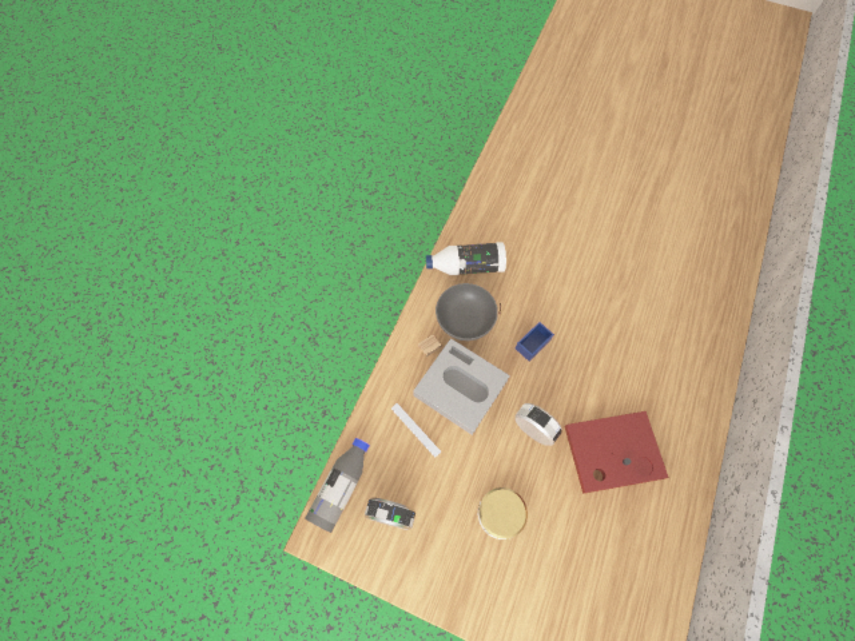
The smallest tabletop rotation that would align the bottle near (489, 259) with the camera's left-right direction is 5°.
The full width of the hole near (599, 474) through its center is 0.9 inches.
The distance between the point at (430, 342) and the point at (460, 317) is 3.5 inches.
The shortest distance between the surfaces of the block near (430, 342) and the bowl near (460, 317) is 0.9 inches.
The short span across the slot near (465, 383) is 1.7 inches.
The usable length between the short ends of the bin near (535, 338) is 2.4 inches.
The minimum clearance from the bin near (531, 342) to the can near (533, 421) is 4.0 inches.
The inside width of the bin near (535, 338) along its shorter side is 1.3 inches.
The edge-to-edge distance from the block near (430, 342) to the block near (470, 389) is 0.5 inches.
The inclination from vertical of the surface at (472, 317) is 89°.
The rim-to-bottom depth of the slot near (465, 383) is 0.9 inches.
